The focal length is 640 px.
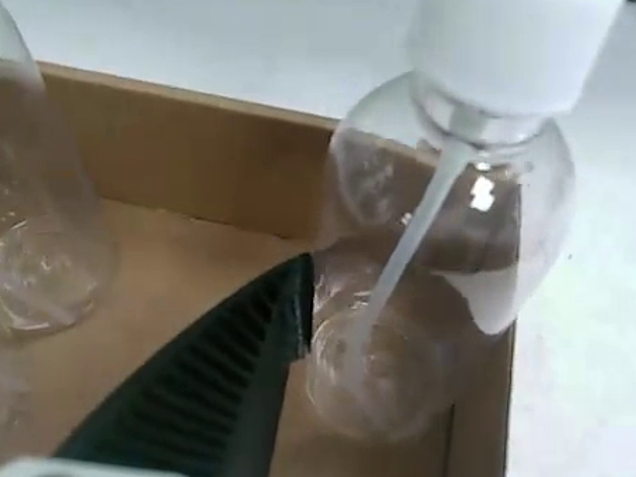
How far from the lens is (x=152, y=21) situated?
26.8 cm

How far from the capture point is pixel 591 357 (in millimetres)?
185

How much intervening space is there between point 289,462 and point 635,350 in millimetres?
105

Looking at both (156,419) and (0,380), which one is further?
(0,380)

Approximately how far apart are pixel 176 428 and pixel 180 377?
1.0cm

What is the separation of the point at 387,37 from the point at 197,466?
8.49 inches

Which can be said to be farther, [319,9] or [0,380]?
[319,9]

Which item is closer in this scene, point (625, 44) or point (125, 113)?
point (125, 113)

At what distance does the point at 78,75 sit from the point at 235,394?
0.104 m

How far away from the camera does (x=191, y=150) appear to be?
0.180 meters

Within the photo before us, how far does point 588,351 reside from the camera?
0.609 feet

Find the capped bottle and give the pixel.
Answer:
(441,248)

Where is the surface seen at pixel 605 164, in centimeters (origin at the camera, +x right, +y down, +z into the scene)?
(10.5, -2.7, 22.6)

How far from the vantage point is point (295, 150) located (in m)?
0.169

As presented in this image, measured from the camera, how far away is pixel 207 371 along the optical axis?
0.102 m

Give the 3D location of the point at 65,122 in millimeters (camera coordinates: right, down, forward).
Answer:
(-67, -31, 176)

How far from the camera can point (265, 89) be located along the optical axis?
9.61 inches

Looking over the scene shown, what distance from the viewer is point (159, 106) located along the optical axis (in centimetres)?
16.8
